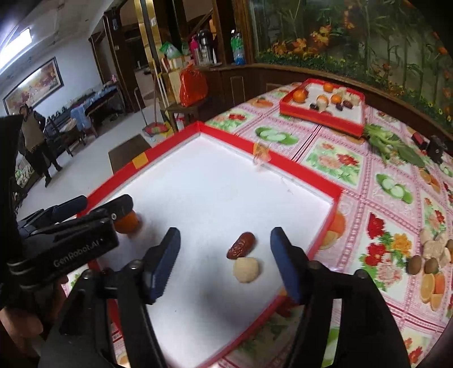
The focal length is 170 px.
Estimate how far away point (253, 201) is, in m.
0.21
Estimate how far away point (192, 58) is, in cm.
149.8
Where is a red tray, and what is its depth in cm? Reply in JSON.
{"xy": [302, 111], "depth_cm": 32.6}
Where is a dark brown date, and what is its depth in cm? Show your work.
Location: (243, 245)
Edge pixels: (232, 259), (252, 233)
Span in pixels = √((252 - 232)² + (259 - 233)²) = 33 px
Physical span ≈ 3.0 cm
Distance from the camera = focal length · physical span / span in pixels = 170 · 3.0 / 33 = 15.5 cm
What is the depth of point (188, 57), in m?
1.48
